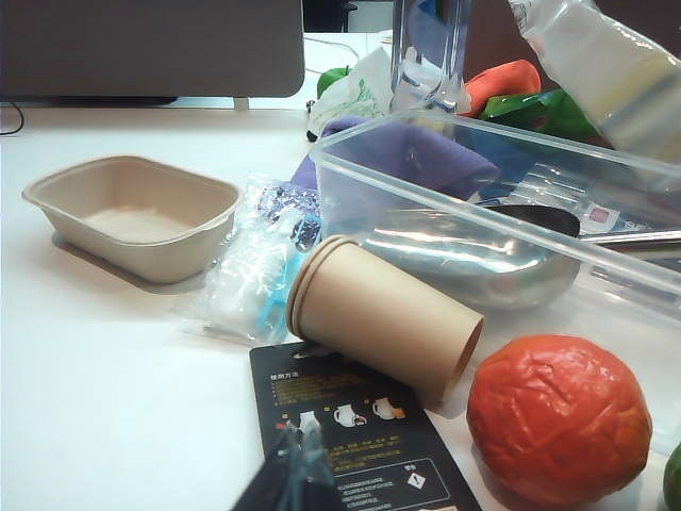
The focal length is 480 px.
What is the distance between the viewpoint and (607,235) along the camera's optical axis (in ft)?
1.02

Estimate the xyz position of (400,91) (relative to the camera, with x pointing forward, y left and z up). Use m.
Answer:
(0.435, -0.046, 0.149)

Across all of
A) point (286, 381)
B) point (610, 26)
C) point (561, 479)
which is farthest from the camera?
point (610, 26)

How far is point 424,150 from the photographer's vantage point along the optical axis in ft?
1.36

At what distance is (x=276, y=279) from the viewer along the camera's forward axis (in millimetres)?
331

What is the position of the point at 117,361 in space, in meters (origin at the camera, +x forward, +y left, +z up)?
(0.308, 0.147, -0.066)

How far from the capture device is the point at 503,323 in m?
0.29

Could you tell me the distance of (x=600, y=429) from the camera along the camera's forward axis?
192mm

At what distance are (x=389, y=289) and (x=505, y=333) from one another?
0.08 meters

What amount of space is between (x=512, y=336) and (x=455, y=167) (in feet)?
0.58

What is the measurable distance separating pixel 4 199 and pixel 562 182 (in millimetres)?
538

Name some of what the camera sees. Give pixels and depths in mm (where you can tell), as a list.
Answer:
- transparent plastic box (481, 145)
- metal ice scoop (468, 257): 280 mm
- beige tray (133, 213): 466 mm
- tipped paper cup (383, 313): 265 mm

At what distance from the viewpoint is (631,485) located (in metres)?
0.24

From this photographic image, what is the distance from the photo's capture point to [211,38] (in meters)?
0.68

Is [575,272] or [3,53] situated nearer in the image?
[575,272]

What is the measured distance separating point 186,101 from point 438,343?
0.69 m

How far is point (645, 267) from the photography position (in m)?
0.22

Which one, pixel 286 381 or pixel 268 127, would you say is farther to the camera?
pixel 268 127
